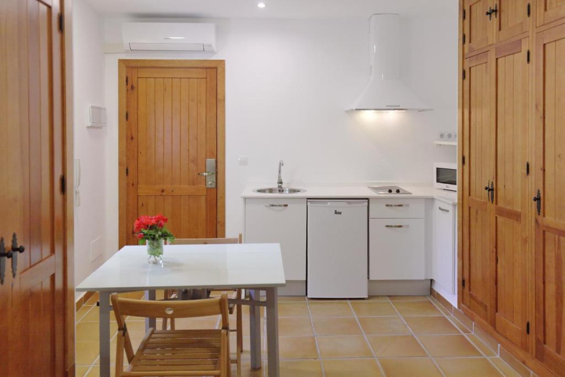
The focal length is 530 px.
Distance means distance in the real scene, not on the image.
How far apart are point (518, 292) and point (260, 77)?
3.14 m

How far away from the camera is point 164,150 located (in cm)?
518

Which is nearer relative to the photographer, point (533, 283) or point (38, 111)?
point (38, 111)

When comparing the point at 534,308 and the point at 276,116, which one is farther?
the point at 276,116

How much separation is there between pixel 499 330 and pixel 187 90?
3447mm

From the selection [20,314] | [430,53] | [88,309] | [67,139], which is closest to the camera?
[20,314]

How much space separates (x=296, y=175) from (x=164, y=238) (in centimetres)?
265

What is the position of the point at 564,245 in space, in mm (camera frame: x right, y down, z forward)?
(1348, 272, 2547)

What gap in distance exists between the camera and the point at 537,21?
108 inches

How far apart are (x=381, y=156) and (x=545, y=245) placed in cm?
261

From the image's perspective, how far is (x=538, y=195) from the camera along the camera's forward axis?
2.76 metres

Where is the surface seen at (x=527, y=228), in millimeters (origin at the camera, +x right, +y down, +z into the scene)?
(1325, 218, 2881)

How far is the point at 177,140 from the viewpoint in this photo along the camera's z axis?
17.0 feet

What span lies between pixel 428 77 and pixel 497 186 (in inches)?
86.0

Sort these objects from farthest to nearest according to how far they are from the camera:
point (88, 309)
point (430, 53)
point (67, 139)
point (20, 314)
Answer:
point (430, 53) > point (88, 309) > point (67, 139) > point (20, 314)

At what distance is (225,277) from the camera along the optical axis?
8.03 ft

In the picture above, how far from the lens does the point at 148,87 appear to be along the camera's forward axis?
512cm

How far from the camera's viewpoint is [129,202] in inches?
204

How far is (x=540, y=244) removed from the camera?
9.04 feet

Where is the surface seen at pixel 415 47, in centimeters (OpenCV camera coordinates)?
(127, -135, 511)

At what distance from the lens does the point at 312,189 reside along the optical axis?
16.5ft

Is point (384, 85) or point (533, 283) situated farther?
point (384, 85)

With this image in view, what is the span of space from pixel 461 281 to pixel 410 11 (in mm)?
2531
